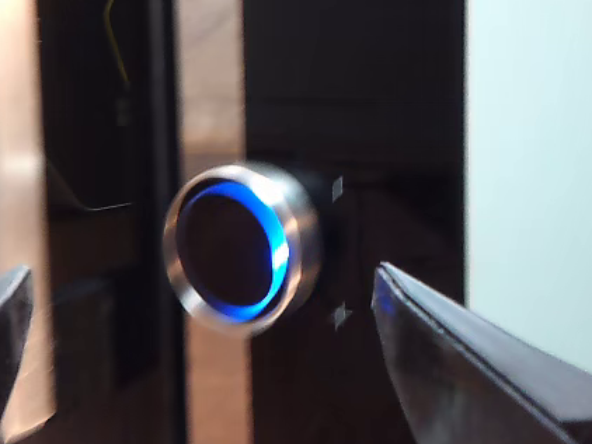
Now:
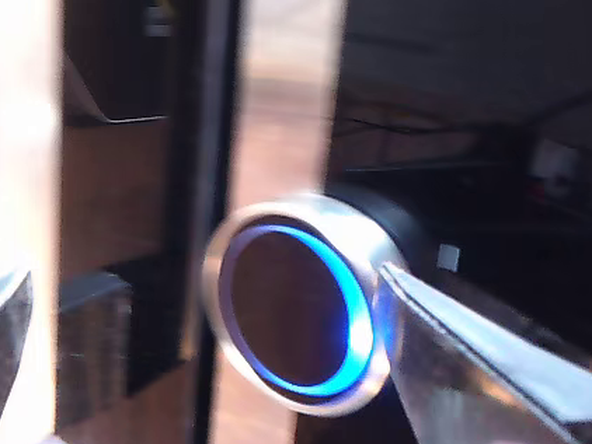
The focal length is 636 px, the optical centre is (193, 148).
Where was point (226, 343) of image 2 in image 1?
[185, 292]
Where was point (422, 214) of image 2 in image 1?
[315, 162]
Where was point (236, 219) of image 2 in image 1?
[183, 189]
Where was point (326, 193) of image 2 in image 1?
[246, 161]
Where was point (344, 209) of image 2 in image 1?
[260, 168]
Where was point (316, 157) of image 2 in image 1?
[238, 139]
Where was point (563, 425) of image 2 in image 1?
on the gripper
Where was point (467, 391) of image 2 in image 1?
on the gripper
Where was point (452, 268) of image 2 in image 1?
[341, 197]
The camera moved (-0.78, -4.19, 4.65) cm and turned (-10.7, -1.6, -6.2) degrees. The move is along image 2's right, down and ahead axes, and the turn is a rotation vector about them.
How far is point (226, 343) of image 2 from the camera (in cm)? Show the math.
Match in image 1: (185, 292)
Lens distortion: small
With the camera's turn undone = (185, 292) rotated by (10.7, 1.6, 6.2) degrees = (194, 170)
Shift in y = 170 - 343 = -173 px
Pixels from centre = 170 - 148 = 22 px
Depth = (focal length × move down - pixels from centre × move ahead) / shift = (636 × (-4.19) - 22 × 4.65) / (-173) = (-2664.84 - 102.3) / (-173) = -2767.14 / (-173) = 16.0 cm
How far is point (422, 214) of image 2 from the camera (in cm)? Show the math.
Match in image 1: (315, 162)
Lens distortion: small
With the camera's turn undone = (315, 162) rotated by (10.7, 1.6, 6.2) degrees = (339, 57)
Shift in y = 57 - 214 = -157 px
Pixels from centre = 57 - 148 = -91 px
Depth = (focal length × move down - pixels from centre × move ahead) / shift = (636 × (-4.19) - (-91) × 4.65) / (-157) = (-2664.84 - (-423.15)) / (-157) = -2241.69 / (-157) = 14.3 cm
